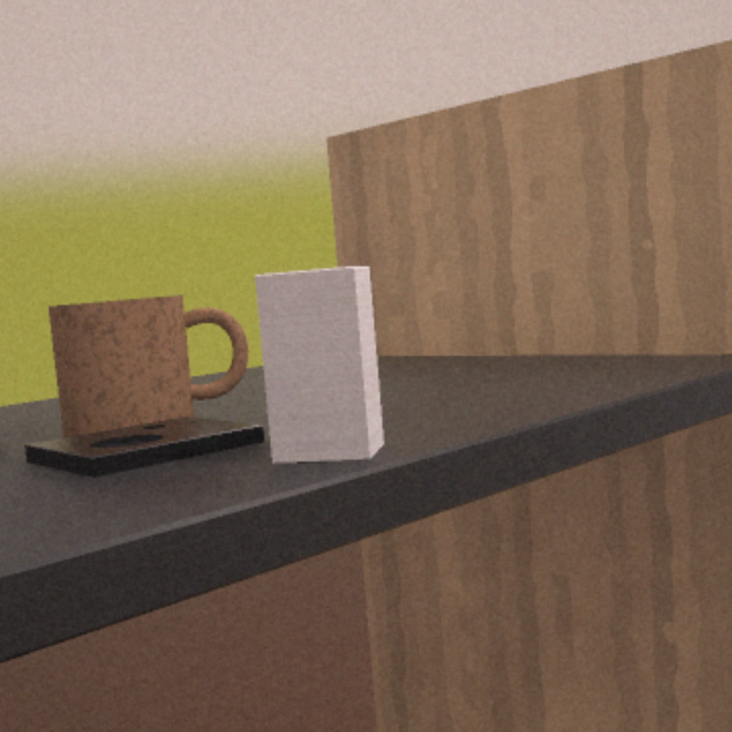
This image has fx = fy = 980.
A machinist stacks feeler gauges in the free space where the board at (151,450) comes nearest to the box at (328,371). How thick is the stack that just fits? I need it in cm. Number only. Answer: 3.7
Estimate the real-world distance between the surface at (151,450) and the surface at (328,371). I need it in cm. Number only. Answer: 10.3
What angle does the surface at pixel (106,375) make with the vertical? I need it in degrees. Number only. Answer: 0
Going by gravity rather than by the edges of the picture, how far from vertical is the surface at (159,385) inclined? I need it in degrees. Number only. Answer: 0
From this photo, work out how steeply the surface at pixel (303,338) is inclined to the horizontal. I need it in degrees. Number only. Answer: 90
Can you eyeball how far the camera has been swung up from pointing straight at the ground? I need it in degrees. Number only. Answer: 85
